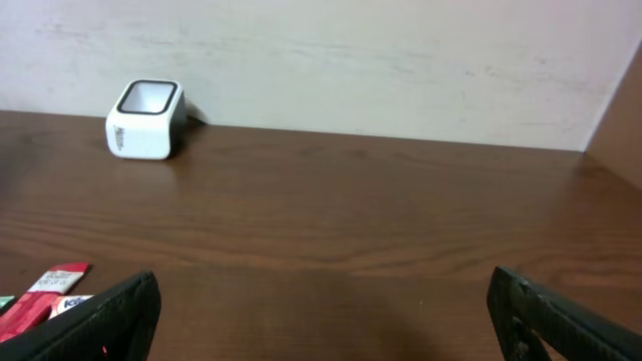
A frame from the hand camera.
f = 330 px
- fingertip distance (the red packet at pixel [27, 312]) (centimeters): 27.9
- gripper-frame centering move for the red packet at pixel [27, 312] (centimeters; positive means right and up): (-22.4, -12.5)
